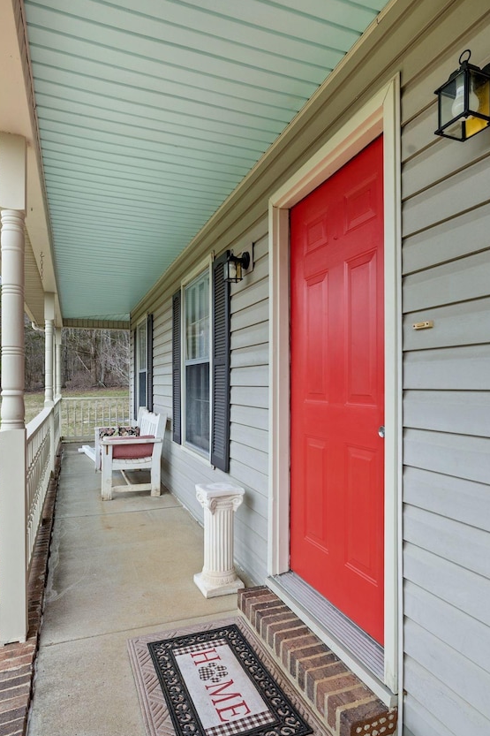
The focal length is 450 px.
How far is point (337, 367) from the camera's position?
7.07ft

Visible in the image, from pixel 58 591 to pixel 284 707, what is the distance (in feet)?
5.55

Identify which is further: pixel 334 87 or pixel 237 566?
pixel 237 566

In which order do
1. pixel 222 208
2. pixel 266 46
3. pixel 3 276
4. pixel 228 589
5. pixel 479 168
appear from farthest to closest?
pixel 222 208 → pixel 228 589 → pixel 3 276 → pixel 266 46 → pixel 479 168

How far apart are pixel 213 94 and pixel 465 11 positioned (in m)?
1.14

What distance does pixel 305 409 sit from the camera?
245cm

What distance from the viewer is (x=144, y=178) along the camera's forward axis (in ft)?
10.1

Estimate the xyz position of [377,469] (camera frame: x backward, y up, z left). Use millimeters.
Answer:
(-1851, -424, -551)

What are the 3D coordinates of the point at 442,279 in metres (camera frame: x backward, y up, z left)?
(-1.48, 0.29, -0.64)

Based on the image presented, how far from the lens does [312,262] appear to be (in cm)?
242

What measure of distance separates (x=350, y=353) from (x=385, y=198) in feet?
2.18

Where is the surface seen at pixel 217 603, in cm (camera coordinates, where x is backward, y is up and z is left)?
(-262, -141, 16)

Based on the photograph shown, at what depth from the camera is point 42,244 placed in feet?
12.6

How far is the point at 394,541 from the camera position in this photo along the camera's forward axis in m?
1.63

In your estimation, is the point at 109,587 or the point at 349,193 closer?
the point at 349,193

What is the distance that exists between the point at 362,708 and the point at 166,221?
356 centimetres

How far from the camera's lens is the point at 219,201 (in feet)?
11.4

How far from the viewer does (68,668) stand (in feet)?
6.64

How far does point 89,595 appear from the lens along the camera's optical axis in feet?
8.90

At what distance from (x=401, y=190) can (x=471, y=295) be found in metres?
0.54

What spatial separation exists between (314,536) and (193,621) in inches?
32.7

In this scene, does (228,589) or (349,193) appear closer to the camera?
(349,193)

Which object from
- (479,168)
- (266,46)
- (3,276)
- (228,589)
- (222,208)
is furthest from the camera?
(222,208)
